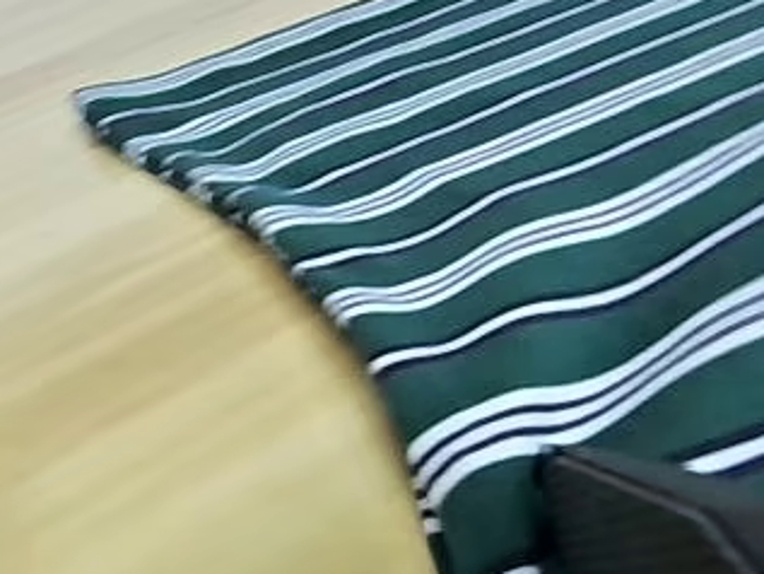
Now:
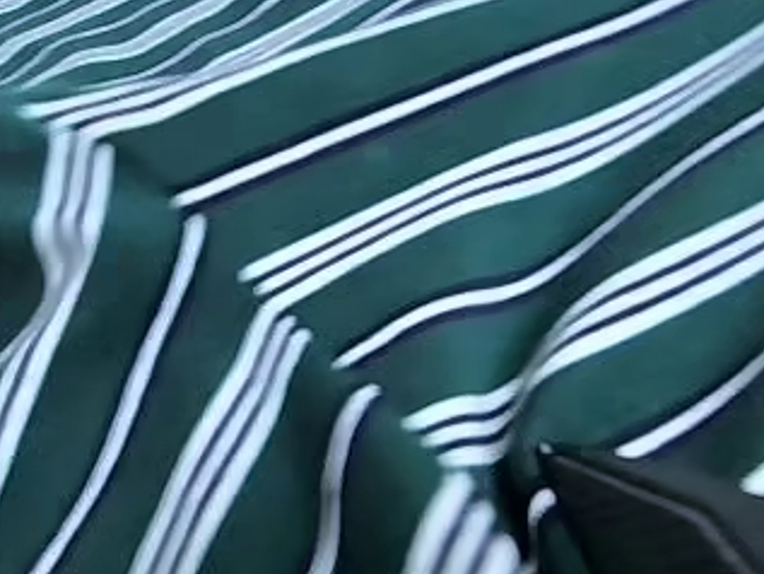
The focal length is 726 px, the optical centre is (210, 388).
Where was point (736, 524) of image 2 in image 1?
on the gripper
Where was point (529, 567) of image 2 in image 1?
on the gripper
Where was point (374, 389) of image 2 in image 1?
moved
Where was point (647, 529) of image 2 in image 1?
on the gripper
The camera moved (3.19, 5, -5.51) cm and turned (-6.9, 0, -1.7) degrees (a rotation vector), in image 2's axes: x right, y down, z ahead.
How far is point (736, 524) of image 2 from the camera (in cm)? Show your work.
Match in image 1: it moves with the camera, so can't triangulate
Depth ~ 6.4 cm
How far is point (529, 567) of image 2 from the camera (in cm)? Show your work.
Match in image 1: it moves with the camera, so can't triangulate
Depth ~ 8.4 cm
